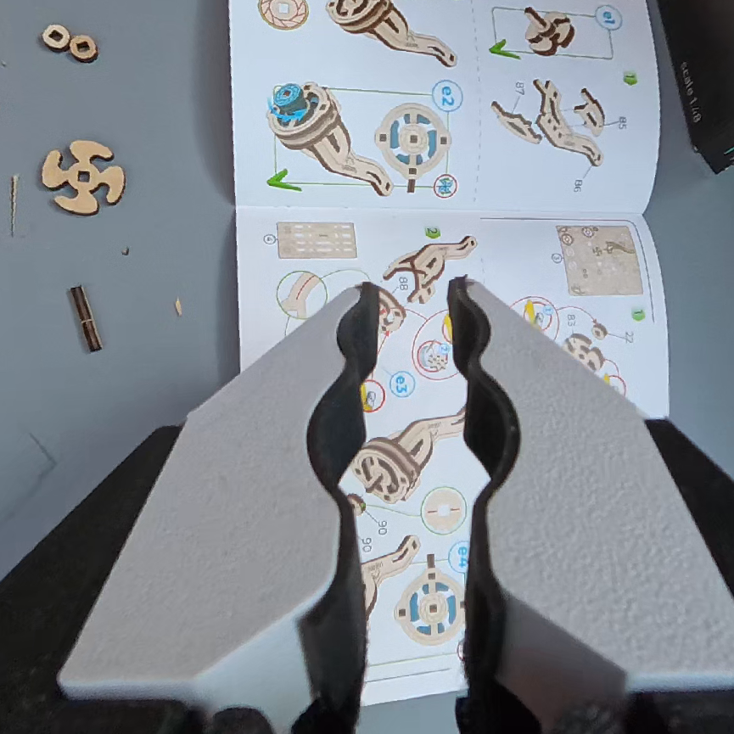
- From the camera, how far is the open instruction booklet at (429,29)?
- The camera is 8 in from the open instruction booklet at (429,29).
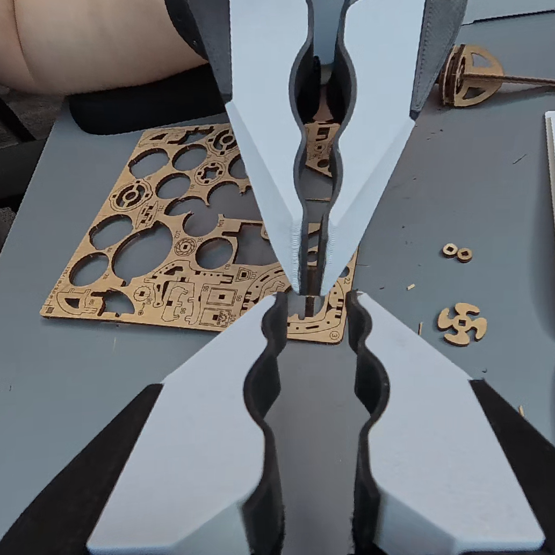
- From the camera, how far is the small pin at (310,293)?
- The camera is 6 in from the small pin at (310,293).
